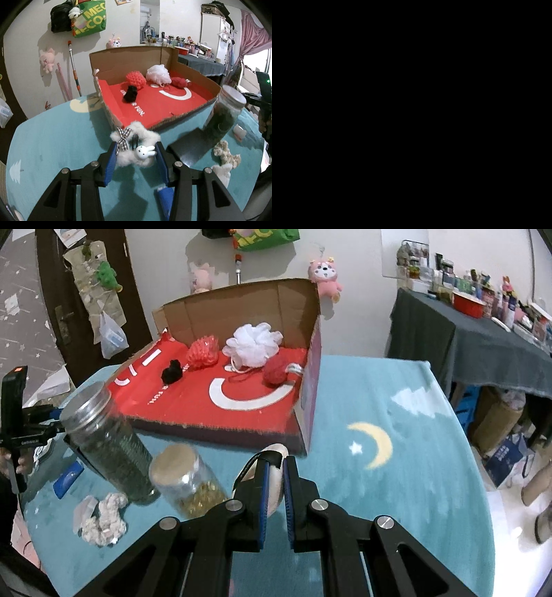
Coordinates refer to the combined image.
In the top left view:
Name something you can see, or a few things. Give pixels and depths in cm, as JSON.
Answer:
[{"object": "white fluffy scrunchie", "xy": [136, 144], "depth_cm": 12.2}, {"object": "white bath pouf", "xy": [159, 74], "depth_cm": 33.3}, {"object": "cardboard box", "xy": [192, 71], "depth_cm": 34.3}, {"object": "red knitted ball", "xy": [136, 80], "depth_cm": 30.9}]

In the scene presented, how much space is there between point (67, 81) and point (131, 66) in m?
0.99

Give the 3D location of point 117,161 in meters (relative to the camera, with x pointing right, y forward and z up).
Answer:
(-0.021, 0.113, -0.051)

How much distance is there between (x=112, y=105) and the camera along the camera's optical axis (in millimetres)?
239

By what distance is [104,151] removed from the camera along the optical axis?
18.4cm

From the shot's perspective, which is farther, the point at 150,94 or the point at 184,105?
the point at 150,94

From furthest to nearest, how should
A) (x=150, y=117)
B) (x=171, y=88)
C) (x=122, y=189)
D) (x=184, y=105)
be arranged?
(x=171, y=88) → (x=184, y=105) → (x=150, y=117) → (x=122, y=189)

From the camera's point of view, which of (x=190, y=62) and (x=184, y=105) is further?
(x=190, y=62)

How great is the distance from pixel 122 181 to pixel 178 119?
6.51 inches

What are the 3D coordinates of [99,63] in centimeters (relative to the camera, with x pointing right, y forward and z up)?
(-12.0, 29.4, 17.9)

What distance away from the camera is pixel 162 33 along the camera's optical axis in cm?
104.4

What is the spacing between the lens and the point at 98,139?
0.665 feet

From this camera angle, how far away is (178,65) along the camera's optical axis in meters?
0.40

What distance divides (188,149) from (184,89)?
30.7 cm

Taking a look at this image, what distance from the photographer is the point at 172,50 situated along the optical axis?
14.64 inches

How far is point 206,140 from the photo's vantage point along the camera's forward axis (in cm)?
12.4

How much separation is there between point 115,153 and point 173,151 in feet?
0.23

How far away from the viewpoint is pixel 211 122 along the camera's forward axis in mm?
163
